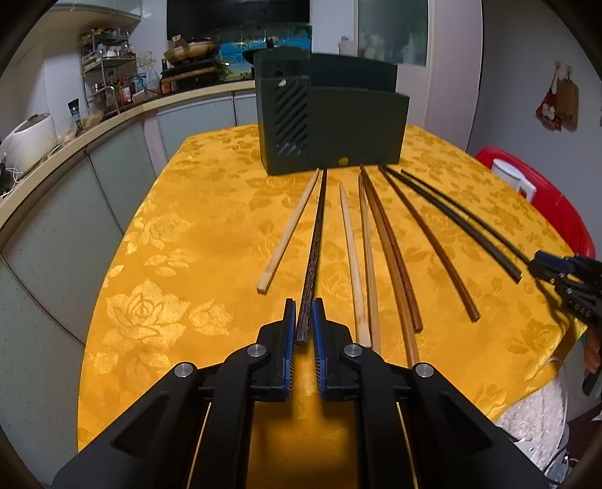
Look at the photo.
> Compare the depth of pixel (x=315, y=69) and pixel (x=190, y=295); which is closer to the camera?
Closer: pixel (x=190, y=295)
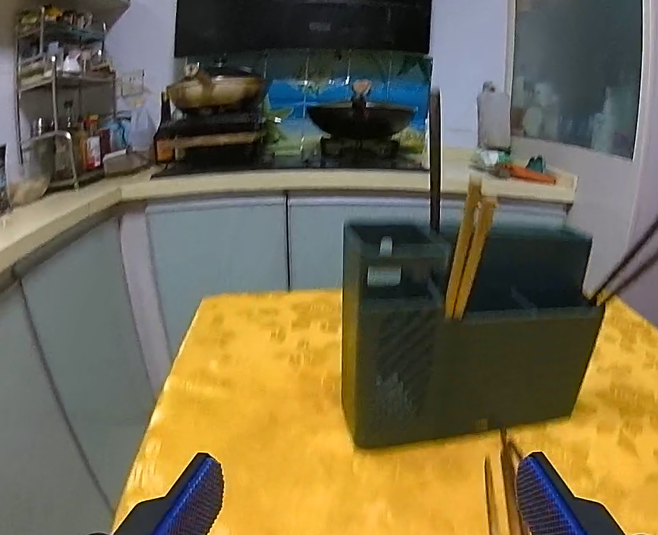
> Compare the depth of pixel (x=387, y=42) and pixel (x=133, y=292); which is closer to the camera?
Closer: pixel (x=133, y=292)
